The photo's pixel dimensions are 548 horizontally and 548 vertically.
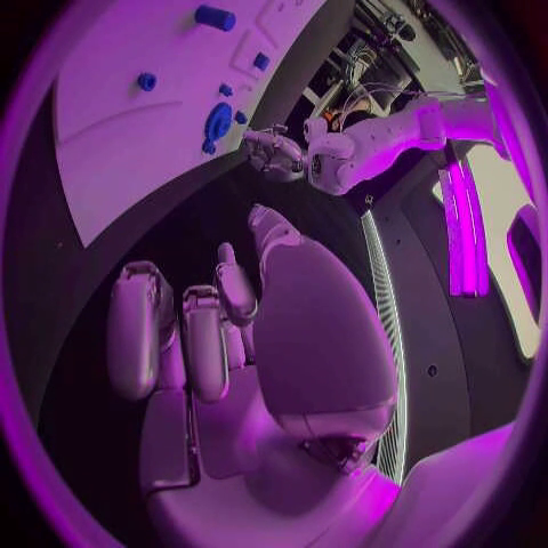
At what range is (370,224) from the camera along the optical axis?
238.9cm

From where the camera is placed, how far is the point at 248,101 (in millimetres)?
241

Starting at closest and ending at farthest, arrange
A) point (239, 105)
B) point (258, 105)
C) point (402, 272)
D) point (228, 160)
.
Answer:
1. point (239, 105)
2. point (258, 105)
3. point (228, 160)
4. point (402, 272)

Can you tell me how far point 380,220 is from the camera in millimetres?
2285

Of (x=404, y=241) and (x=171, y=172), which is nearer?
(x=171, y=172)

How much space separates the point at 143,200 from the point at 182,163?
0.080 metres

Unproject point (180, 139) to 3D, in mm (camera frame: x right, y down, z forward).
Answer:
(-129, -155, 169)

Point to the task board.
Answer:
(127, 150)

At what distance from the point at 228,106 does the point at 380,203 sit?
3324 mm

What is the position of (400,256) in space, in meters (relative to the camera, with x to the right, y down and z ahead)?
(1.728, -0.181, 1.599)

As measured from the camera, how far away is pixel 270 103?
0.328 metres

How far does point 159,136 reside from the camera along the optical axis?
12.9cm

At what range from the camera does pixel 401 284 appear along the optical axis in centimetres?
141.7

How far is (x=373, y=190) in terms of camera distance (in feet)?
7.929

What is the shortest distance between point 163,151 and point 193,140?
0.062m

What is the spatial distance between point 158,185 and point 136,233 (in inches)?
3.09

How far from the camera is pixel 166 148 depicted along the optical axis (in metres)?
0.154

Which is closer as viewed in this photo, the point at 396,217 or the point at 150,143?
the point at 150,143
